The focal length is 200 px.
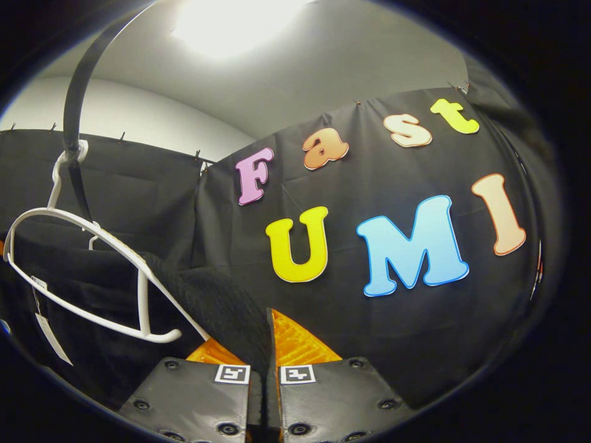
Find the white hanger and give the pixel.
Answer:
(84, 265)

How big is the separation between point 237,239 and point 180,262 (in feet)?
1.593

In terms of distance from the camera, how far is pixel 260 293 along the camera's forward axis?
0.742 metres

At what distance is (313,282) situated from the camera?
0.657 metres

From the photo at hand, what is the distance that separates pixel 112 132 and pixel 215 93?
4.667ft

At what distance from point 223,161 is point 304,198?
2.325 ft

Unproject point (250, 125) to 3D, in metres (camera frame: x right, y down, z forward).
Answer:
(-0.643, -1.725, 2.720)

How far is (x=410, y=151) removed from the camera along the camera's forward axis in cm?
60.9

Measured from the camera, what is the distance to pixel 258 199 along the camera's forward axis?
3.017ft

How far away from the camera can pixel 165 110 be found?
1728mm

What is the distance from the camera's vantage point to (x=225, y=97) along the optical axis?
6.610 feet

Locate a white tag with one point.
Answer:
(51, 338)

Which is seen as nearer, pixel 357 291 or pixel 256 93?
pixel 357 291

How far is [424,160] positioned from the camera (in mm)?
569

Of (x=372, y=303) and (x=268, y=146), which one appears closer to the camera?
(x=372, y=303)

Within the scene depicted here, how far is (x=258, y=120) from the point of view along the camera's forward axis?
2603 mm

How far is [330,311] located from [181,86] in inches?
115.66

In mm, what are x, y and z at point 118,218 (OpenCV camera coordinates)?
(-949, -26, 749)
